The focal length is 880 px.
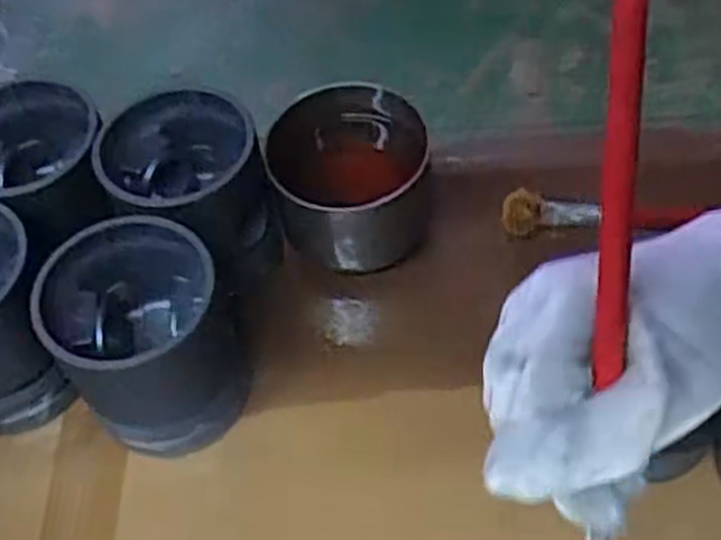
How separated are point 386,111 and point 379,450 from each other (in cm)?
21.7

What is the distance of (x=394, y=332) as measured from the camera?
1.846 feet

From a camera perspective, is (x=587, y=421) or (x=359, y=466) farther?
(x=359, y=466)

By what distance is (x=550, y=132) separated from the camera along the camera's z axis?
630 millimetres

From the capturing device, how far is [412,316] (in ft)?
1.864

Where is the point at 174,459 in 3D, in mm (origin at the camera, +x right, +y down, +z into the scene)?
(-106, 109, 505)

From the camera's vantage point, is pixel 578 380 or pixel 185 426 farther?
pixel 185 426

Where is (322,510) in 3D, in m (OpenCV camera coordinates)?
(-0.022, 0.139, 0.509)

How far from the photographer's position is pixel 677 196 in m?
0.611

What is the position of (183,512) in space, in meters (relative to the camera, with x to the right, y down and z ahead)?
(-0.100, 0.137, 0.498)

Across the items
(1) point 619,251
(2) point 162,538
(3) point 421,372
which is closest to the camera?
(1) point 619,251

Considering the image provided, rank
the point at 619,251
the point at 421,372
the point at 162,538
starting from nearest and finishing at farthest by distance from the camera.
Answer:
the point at 619,251
the point at 162,538
the point at 421,372

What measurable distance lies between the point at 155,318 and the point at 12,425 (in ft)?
0.341

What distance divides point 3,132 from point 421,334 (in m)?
0.295

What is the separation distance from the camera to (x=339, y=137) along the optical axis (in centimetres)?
57.9

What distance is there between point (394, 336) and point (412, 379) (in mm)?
36

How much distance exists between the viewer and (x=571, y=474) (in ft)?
0.872

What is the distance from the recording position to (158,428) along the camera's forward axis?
497mm

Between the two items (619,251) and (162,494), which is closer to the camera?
(619,251)

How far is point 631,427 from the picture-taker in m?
0.267

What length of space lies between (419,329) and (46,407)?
230 mm

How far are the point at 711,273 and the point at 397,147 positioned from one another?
1.036ft

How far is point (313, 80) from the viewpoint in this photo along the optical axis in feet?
8.013
